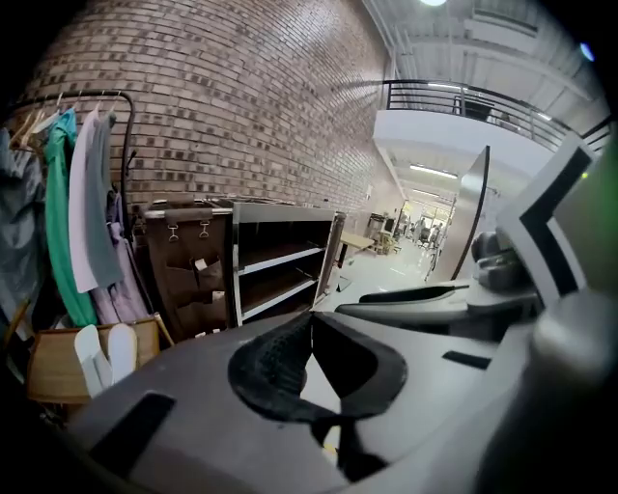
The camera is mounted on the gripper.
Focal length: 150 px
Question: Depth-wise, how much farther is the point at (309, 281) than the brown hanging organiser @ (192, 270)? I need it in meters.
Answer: Around 0.82m, I think.

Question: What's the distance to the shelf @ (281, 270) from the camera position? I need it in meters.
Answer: Around 1.30m.

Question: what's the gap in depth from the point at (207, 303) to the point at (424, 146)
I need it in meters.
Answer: Around 1.39m deeper.

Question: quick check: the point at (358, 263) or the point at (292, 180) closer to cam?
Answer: the point at (292, 180)

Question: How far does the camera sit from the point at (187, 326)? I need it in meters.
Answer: Depth: 0.49m.

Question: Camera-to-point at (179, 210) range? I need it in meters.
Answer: The point at (179, 210) sits about 0.36m away.

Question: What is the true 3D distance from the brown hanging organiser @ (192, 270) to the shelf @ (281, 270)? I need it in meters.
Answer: Around 0.90m.

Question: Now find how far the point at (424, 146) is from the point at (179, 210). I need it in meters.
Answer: About 3.38m.

